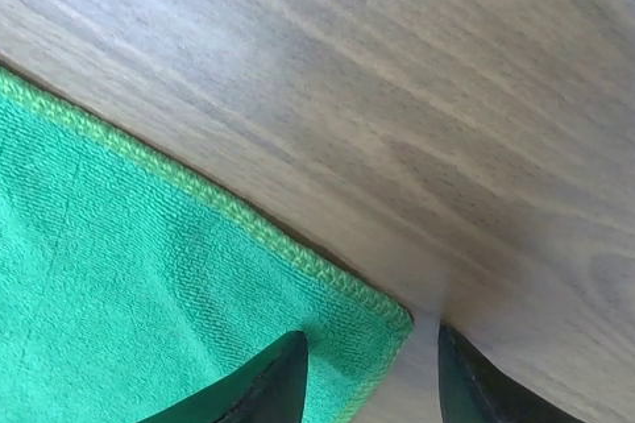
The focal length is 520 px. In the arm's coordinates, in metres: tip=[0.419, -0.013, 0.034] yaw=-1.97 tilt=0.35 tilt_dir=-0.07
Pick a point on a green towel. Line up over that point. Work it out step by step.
Green towel: at (125, 282)
Spot straight below the gripper: (372, 335)
Gap right in the image ≈ -0.072 m
Gap up in the image ≈ 0.014 m
Image right, in the arm's axes = (cos(yaw), sin(yaw)) = (cos(-1.97), sin(-1.97)) = (-0.389, -0.921)
Image up, in the arm's axes = (-sin(yaw), cos(yaw)) = (0.921, -0.389)
Move = gap right × image right + gap up × image up = -0.072 × (-0.389, -0.921) + 0.014 × (0.921, -0.389) = (0.041, 0.061) m
Goal = tip + move = (0.419, -0.013) + (0.041, 0.061) = (0.460, 0.048) m
Length of the move = √(0.041² + 0.061²) = 0.073 m
Already lined up (within 0.02 m)? 0.073 ≥ 0.02, so no
